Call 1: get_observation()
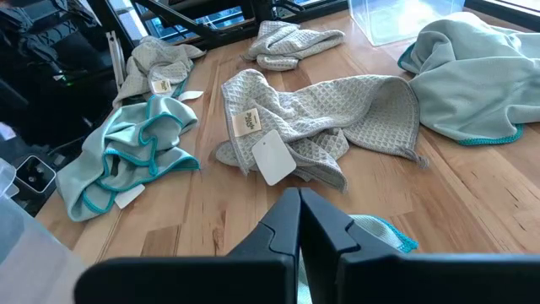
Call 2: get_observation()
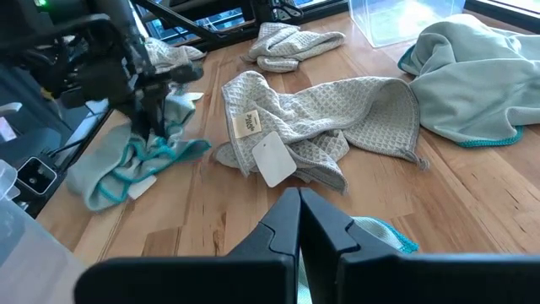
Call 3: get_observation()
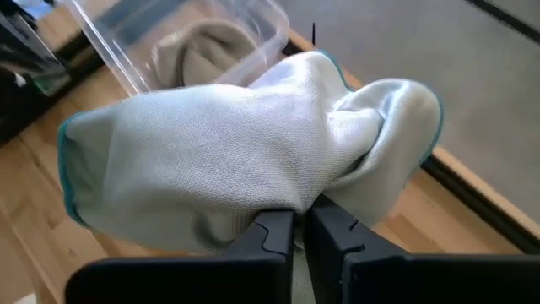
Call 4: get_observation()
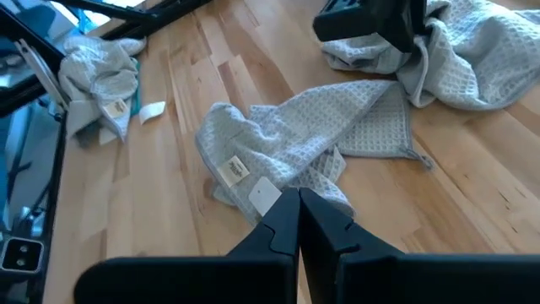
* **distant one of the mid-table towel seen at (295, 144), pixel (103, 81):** pixel (103, 81)
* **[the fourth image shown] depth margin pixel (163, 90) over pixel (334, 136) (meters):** 0.18
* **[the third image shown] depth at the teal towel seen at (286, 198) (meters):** 0.09
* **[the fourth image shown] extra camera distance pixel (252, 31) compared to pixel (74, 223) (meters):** 0.10
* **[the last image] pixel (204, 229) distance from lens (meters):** 0.32
